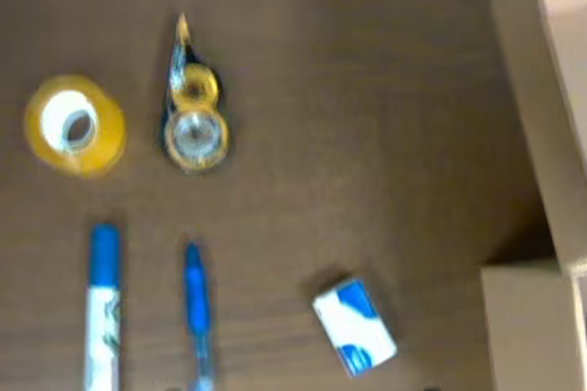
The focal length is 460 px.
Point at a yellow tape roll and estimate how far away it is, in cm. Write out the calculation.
Location: (76, 133)
Edges: (51, 164), (101, 89)
Apparent span = √((101 - 51)² + (164 - 89)²) = 90 px
True span ≈ 5.6 cm
Depth = focal length × true span / apparent span = 460 × 5.6 / 90 = 28.6 cm
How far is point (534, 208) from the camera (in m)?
0.29
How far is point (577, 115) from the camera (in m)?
0.21
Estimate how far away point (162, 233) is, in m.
0.30
